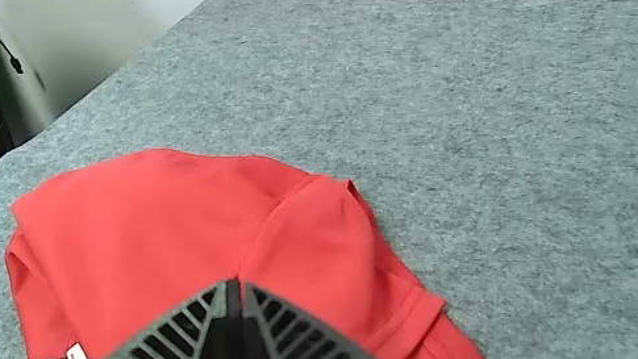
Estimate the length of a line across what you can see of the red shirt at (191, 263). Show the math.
Real size: about 23.0 cm
Edges: (10, 245), (422, 286)
Apparent size = sqrt((422 - 10)^2 + (286 - 245)^2) = 414 px
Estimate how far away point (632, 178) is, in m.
0.317
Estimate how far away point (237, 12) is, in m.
0.564
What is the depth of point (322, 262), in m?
0.274
